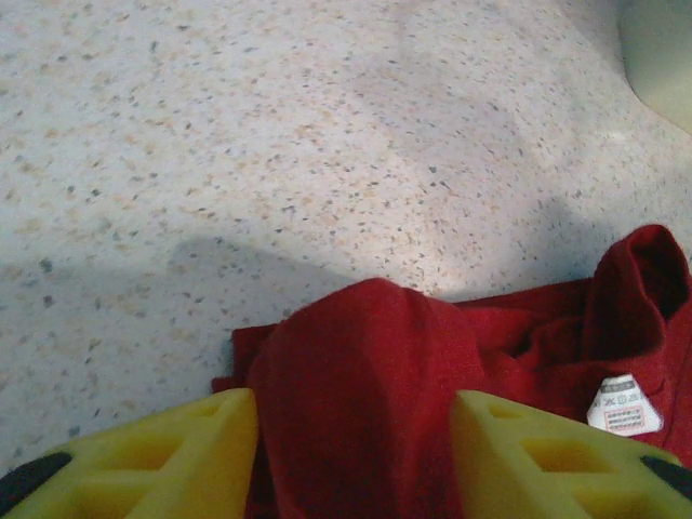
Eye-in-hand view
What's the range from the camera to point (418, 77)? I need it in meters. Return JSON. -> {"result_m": 0.239}
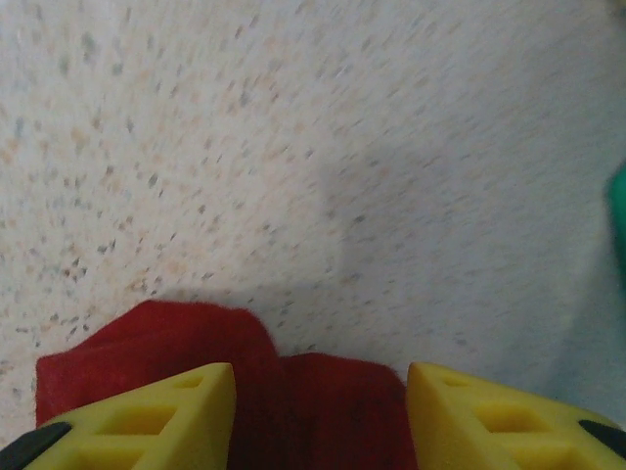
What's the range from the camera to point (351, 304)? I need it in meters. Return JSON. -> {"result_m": 0.184}
